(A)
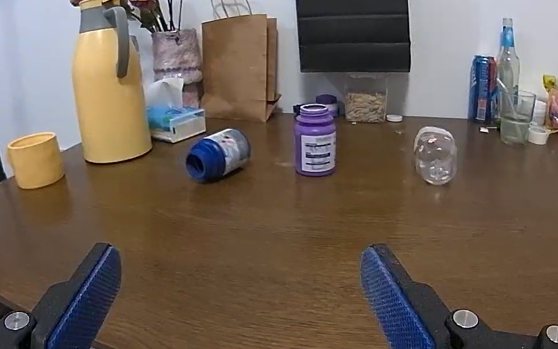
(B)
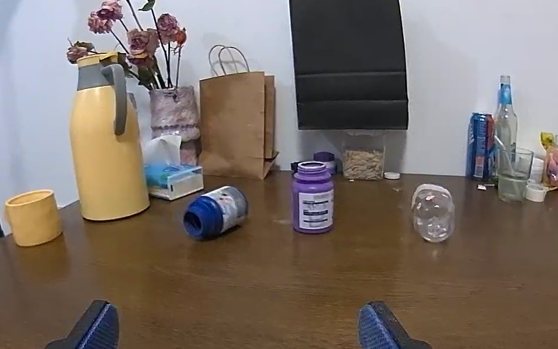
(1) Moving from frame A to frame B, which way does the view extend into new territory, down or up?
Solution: Up
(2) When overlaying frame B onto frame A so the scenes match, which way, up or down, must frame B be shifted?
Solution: Up
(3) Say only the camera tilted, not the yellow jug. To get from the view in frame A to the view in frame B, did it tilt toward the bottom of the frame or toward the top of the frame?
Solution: Toward the top of the frame
